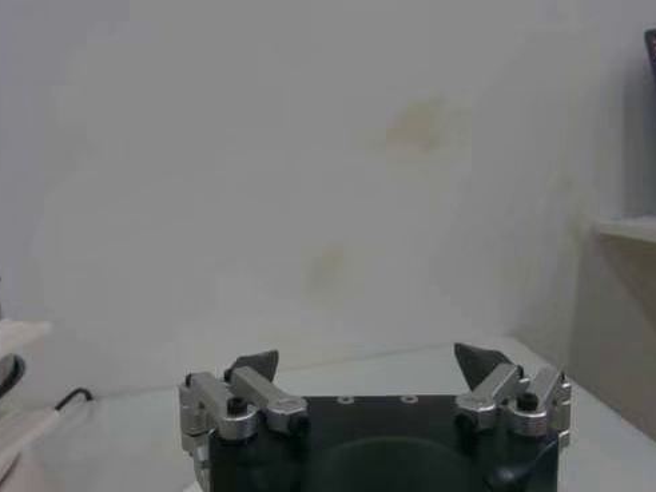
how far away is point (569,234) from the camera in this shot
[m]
0.635
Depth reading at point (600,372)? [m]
0.662
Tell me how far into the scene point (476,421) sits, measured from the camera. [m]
0.143
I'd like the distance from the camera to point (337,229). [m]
0.614
